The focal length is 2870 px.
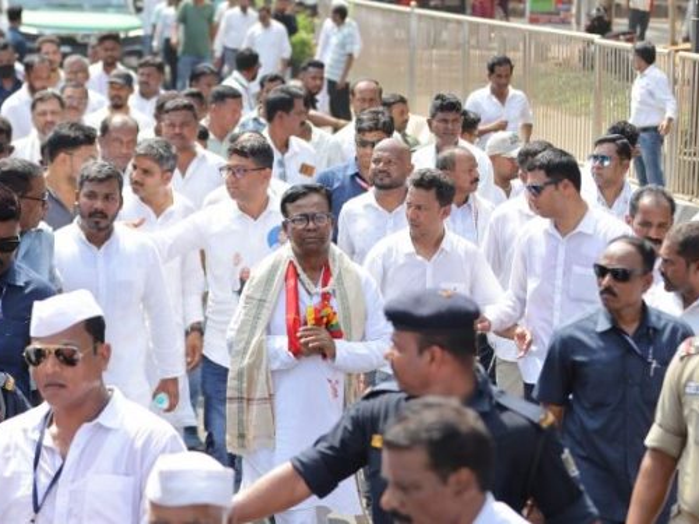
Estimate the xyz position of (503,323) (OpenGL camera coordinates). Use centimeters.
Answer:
(76, -30, -1403)

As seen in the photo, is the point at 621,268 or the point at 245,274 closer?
the point at 621,268

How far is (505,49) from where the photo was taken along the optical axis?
30696mm

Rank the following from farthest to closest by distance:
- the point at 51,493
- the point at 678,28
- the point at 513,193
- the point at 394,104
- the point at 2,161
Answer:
the point at 678,28 → the point at 394,104 → the point at 513,193 → the point at 2,161 → the point at 51,493

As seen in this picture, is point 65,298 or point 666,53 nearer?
point 65,298

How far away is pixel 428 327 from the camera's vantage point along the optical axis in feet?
27.2

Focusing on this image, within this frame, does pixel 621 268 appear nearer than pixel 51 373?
No

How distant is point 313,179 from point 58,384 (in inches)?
422

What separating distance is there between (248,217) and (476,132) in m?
8.54

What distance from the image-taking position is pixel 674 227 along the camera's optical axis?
1199cm

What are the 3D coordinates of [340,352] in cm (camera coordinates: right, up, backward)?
(-4, -41, -1282)

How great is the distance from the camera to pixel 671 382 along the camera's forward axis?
9.74 metres

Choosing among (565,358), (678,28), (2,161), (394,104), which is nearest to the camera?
(565,358)

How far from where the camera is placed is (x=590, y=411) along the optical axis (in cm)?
1080

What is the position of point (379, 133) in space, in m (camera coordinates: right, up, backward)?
(0.19, 0.83, -18.59)

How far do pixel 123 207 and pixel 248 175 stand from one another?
1297 millimetres

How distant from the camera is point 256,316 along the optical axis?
12.9 metres

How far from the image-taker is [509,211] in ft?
53.1

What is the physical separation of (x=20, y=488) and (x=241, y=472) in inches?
244

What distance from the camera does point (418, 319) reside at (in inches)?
327

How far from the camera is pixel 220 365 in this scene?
49.7 feet

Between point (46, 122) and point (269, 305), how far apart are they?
32.2 ft

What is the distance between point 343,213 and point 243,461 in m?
3.45
